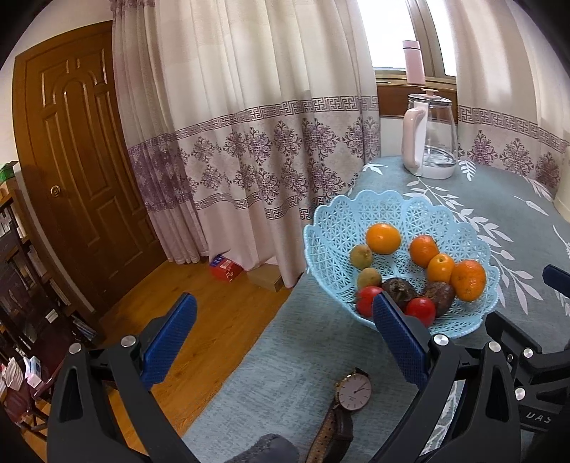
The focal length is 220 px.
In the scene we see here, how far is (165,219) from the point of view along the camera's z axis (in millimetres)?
1279

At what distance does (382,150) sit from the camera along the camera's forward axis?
66.1 centimetres

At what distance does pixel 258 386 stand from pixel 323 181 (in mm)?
707

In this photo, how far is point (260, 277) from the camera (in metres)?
1.199

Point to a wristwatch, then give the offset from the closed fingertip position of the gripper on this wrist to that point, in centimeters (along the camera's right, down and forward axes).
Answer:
(352, 393), offset (5.2, 8.6, -0.4)

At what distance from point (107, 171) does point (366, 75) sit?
1.569 meters

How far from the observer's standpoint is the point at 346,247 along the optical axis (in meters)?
0.254

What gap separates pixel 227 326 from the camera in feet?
3.346

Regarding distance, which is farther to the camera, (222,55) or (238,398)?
(222,55)

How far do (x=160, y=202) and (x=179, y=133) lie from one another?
486 millimetres

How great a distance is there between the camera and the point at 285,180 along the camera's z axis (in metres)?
0.841

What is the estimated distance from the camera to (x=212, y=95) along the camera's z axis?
2.489 ft

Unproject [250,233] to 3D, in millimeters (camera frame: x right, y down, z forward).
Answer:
(-166, -3, 1115)

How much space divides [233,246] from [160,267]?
2.476 ft

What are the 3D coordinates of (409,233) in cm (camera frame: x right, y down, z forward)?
(16.9, -0.1, 26.0)

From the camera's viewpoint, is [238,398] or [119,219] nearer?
[238,398]

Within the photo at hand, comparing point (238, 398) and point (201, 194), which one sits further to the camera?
point (201, 194)

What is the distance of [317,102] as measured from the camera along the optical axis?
1.986 ft

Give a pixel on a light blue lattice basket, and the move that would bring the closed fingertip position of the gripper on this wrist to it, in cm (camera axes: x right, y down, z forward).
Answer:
[342, 228], offset (7.2, -4.1, 13.1)
